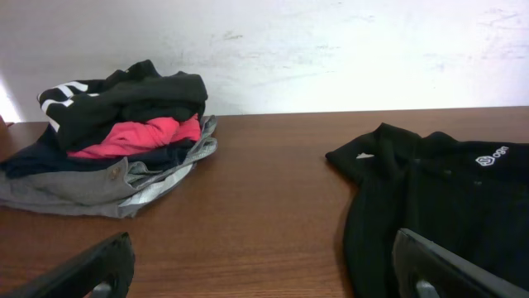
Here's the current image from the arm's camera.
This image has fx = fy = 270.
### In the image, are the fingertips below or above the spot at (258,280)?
Above.

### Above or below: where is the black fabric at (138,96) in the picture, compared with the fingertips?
Above.

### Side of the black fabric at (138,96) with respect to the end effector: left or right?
Left.

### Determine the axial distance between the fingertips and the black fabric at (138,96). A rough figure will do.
About 12 inches.

